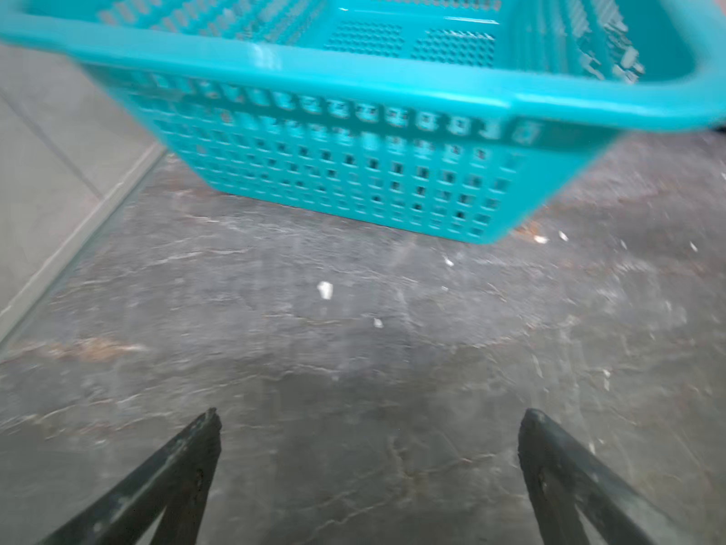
Q: What is the distance between the surface at 22,92 and the surface at 664,232, measured point to point? Report lengths in mm. No need to be exact. Spell it out.
A: Four hundred twenty-four millimetres
Q: Depth of the surface at 22,92 from the viewer? Report lengths in mm. No need to be exact. Spell it out.
A: Two hundred eight millimetres
Q: Give me the direct distance from the surface at 29,157 to the surface at 151,420. Report lengths in mm. No need to be exact. Spell it out.
A: Two hundred ten millimetres
Q: Distance, the surface at 327,368 to the surface at 705,493? Report lengths in mm. No need to be exact. Spell it out.
A: One hundred fifty-six millimetres
Q: How far back is the surface at 664,232 relative to the surface at 705,493, as seen by the camera? Report lengths in mm. No need to be exact. Spell it out.
A: Sixty-one millimetres
Q: what is distance of the surface at 72,465 to the camera
Report lengths in mm. No need to be exact. Spell it out.
A: One hundred thirty-two millimetres
